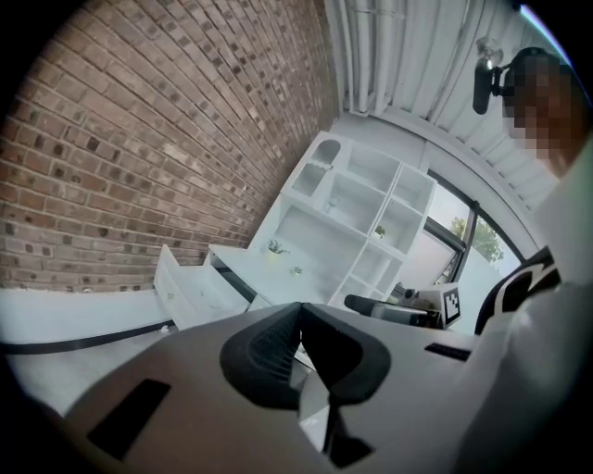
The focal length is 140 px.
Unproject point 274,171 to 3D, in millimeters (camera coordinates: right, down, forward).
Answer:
(-189, -513, 1050)

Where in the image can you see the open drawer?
(194,287)

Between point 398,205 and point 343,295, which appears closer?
point 398,205

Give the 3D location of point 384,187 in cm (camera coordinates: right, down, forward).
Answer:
(74.5, -41.9, 106.0)

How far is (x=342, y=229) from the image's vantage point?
1.033m

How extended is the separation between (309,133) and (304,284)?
1343mm

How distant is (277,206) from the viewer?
1.098 m

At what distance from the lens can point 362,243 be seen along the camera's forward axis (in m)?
1.065

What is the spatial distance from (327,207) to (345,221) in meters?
0.197

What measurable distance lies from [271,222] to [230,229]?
33.8cm

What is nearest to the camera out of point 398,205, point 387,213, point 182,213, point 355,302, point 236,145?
point 355,302

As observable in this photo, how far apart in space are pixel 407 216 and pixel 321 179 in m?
0.683

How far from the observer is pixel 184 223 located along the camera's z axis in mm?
626

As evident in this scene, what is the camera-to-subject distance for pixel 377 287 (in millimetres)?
943

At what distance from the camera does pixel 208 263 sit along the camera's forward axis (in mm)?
743

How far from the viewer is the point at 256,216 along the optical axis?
115.5cm

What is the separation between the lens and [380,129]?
1252 mm

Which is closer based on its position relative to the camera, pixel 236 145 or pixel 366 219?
pixel 236 145
